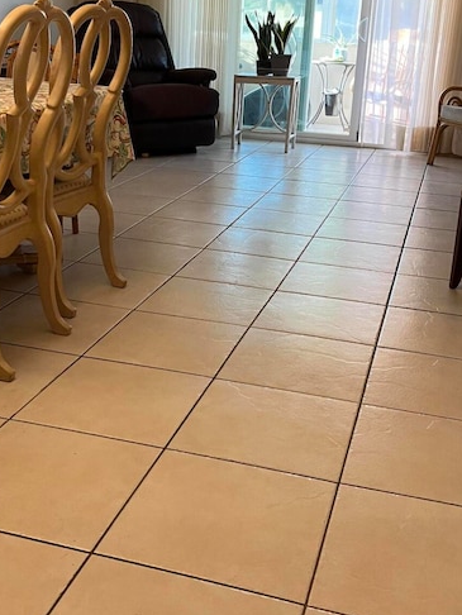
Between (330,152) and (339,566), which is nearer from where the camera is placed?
(339,566)

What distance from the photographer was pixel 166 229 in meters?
3.86

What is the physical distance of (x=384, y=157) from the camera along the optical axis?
248 inches

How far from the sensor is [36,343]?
2.50 metres

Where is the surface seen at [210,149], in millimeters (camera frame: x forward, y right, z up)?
(6342, -162, 1266)

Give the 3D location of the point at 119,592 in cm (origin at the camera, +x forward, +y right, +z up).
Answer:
(148, -20, -51)

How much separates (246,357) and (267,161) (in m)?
3.69

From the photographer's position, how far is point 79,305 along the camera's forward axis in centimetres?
283

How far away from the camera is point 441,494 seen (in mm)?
1837

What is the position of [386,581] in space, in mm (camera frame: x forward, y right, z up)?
(1555, 289, -508)

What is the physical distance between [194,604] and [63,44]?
5.03 ft

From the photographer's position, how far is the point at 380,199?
480cm

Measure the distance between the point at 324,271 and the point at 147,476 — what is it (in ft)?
5.66

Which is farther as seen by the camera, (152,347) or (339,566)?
(152,347)

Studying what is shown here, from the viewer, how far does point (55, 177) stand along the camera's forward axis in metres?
2.59

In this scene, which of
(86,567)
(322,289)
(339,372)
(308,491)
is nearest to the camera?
(86,567)

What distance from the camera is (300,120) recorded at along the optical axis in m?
7.03

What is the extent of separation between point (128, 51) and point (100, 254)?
91cm

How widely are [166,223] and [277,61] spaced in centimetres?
290

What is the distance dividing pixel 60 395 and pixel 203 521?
66 centimetres

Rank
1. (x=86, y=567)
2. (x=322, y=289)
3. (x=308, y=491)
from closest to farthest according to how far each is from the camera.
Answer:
1. (x=86, y=567)
2. (x=308, y=491)
3. (x=322, y=289)

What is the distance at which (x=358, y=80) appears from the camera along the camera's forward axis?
6.67m

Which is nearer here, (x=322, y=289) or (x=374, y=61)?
(x=322, y=289)
